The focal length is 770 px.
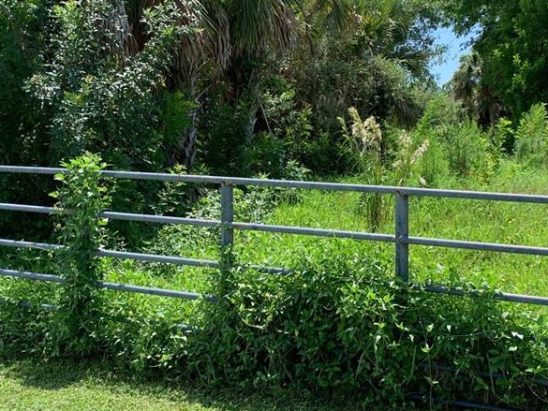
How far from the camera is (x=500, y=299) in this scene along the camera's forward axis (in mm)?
4492

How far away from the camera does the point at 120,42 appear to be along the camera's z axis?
28.9 ft

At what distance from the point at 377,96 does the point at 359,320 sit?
1786 cm

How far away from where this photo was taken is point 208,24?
10634mm

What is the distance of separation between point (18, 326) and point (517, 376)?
3.58 m

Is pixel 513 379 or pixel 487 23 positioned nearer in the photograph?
pixel 513 379

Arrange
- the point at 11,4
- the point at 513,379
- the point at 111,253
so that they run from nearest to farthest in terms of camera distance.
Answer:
the point at 513,379
the point at 111,253
the point at 11,4

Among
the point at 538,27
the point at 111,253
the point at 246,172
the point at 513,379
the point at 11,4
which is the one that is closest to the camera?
the point at 513,379

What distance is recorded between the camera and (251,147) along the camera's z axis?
42.9ft

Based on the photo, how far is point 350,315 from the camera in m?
4.60

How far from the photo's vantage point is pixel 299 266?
494cm

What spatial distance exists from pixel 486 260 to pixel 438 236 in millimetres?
1145

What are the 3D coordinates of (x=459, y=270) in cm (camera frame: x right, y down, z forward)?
(127, 44, 526)

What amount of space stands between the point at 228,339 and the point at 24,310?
182cm

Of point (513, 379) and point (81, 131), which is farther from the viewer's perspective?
point (81, 131)

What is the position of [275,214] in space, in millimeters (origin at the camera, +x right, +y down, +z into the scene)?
(27, 112, 9475)

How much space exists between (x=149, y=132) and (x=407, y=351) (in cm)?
510

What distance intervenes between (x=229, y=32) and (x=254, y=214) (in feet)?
12.0

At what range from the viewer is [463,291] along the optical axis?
455 cm

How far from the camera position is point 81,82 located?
7951 mm

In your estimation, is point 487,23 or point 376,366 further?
point 487,23

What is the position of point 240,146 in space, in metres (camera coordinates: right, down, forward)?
(-0.55, -0.98, 12.83)

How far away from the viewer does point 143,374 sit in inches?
205
